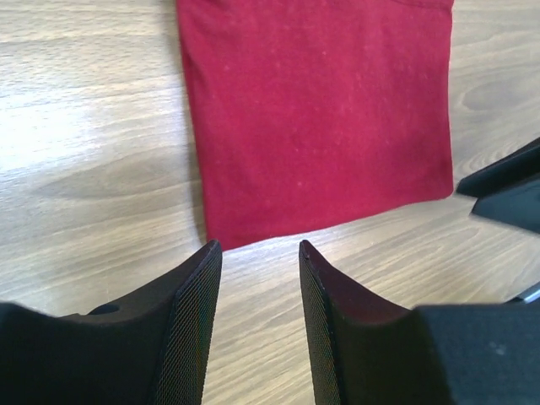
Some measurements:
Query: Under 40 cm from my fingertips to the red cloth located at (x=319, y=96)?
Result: yes
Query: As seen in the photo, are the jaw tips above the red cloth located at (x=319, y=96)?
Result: no
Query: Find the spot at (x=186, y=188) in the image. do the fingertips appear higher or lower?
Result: lower
